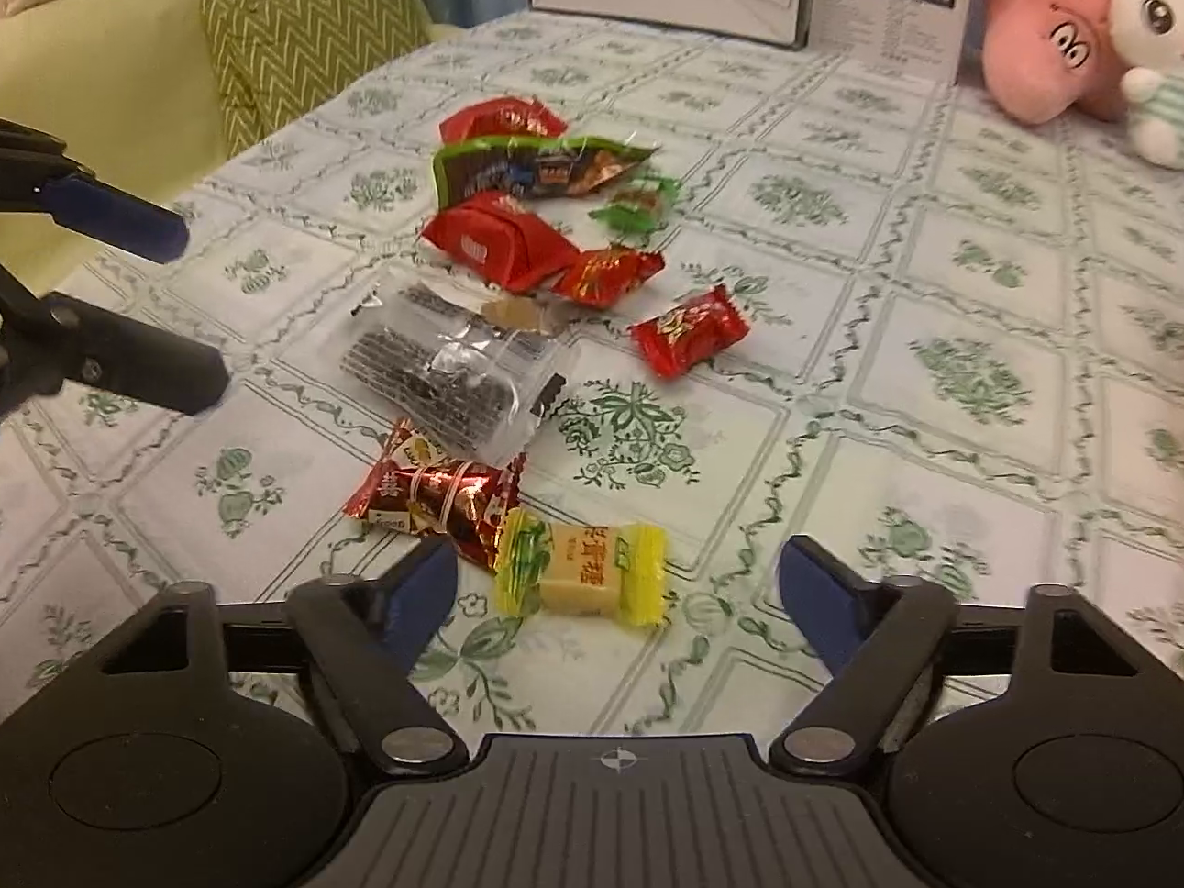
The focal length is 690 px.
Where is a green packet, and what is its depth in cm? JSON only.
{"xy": [514, 164], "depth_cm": 31.2}
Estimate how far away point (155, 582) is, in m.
0.17
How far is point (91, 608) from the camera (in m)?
0.17
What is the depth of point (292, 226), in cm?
32.3
